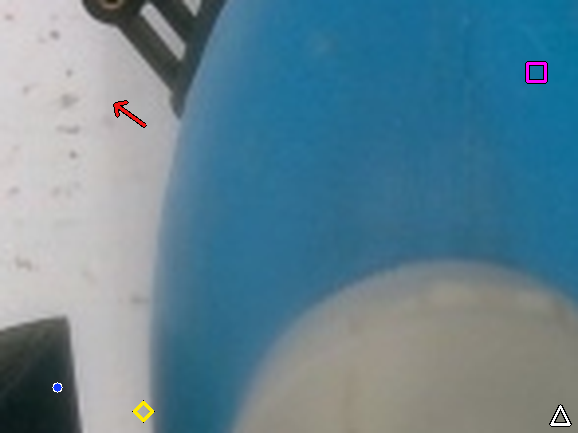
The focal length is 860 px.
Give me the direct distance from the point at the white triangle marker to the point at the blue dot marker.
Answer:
About 0.056 metres.
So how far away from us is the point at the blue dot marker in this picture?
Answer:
About 0.093 metres.
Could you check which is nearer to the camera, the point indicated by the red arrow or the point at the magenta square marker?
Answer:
The point at the magenta square marker.
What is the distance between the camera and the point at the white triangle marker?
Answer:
About 0.060 metres.
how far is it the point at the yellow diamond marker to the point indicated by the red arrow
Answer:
About 0.124 metres.
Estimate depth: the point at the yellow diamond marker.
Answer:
About 0.353 metres.
